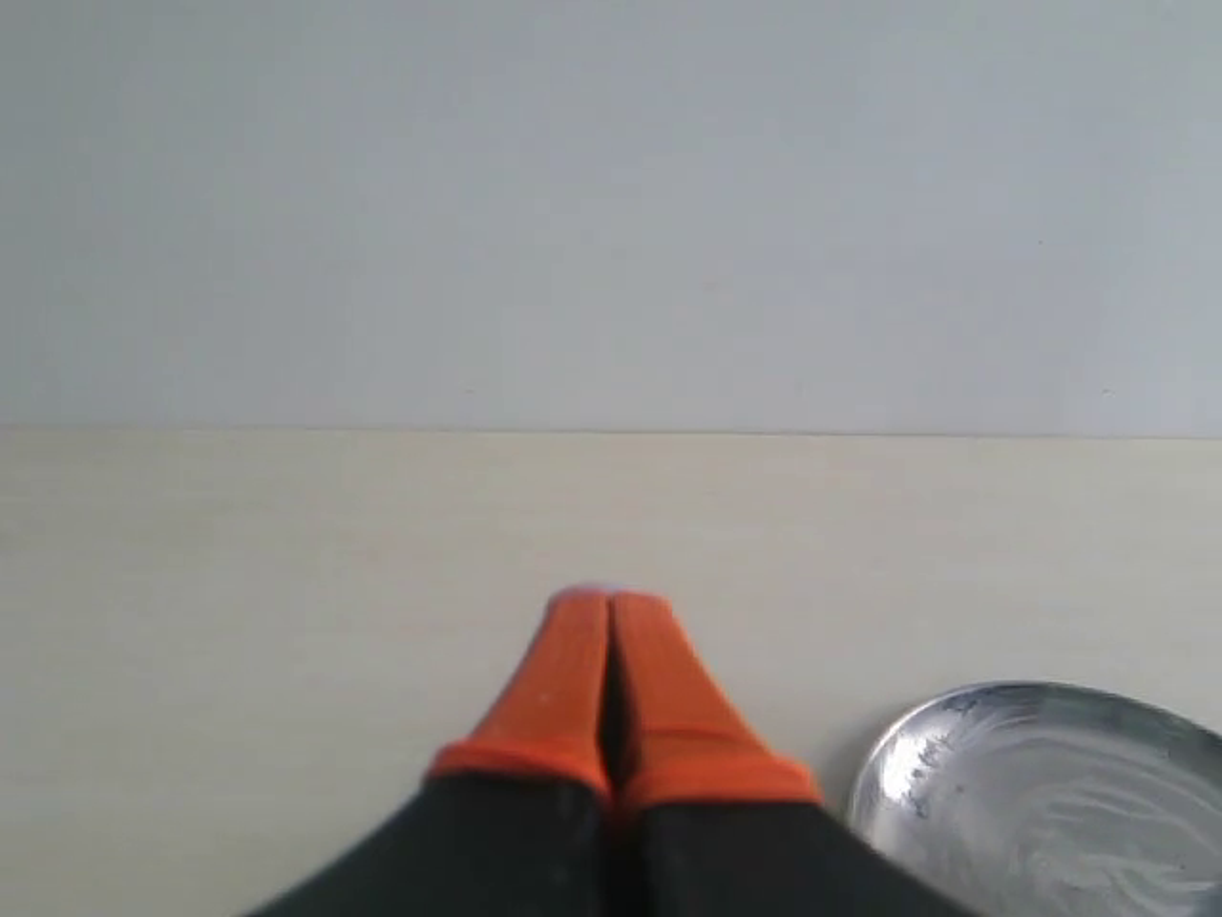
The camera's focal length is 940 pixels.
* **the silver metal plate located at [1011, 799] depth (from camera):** 17.7 inches
